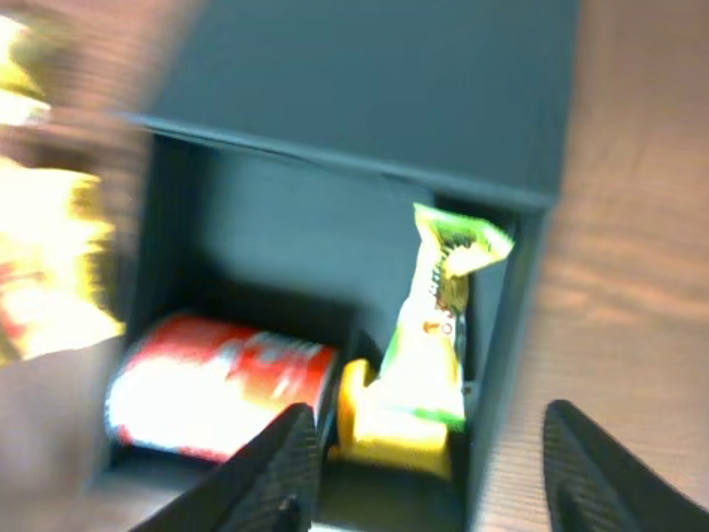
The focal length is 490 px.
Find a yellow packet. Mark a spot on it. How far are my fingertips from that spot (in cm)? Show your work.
Where the fingertips would meet: pixel (422, 438), depth ≈ 9.5 cm
Yellow packet: pixel (42, 226), depth ≈ 27.7 cm
Forward = object depth − fingertip depth = 27.7 − 9.5 = 18.2 cm
Right of the fingertips ≈ -21.9 cm
Down from the fingertips ≈ -5.4 cm
Distance = √(forward² + right² + down²) = √(18.2² + (-21.9)² + (-5.4)²) = 29.0 cm
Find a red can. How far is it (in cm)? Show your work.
Position in the image: (212, 374)
Edges: (203, 457), (233, 325)
Apparent span = √((233 − 203)² + (457 − 325)²) = 135 px
Physical span ≈ 7.0 cm
Depth = focal length × physical span / apparent span = 490 × 7.0 / 135 = 25.4 cm
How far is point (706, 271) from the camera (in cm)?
30.2
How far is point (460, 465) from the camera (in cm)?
29.1
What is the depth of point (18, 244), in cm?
29.3
